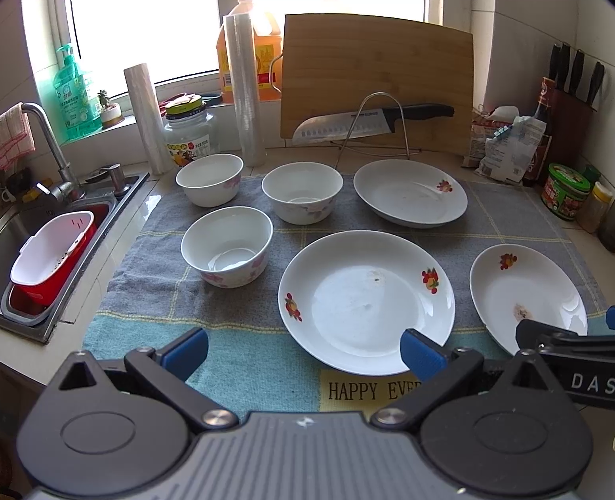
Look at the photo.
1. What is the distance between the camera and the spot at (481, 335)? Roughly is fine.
0.28 m or so.
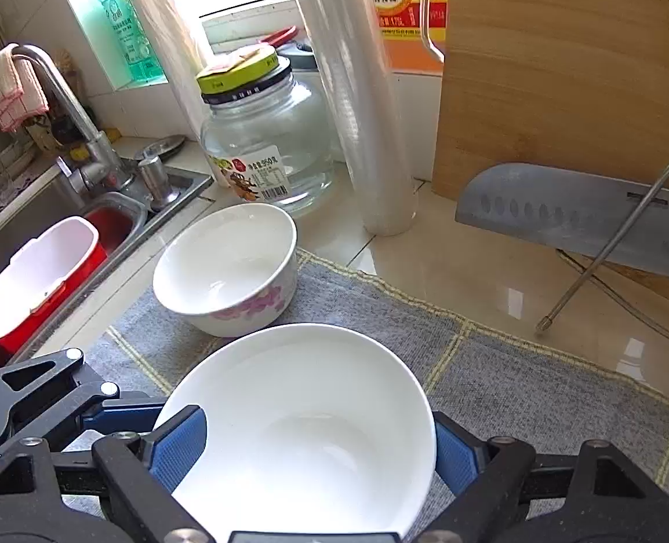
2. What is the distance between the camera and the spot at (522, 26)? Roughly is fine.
0.20 m or so.
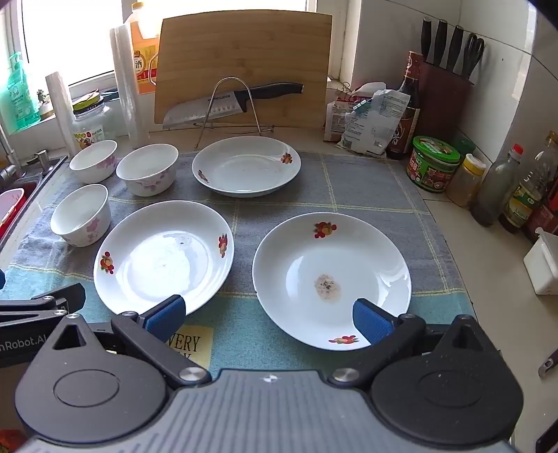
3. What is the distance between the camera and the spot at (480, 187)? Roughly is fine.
0.38 m or so.
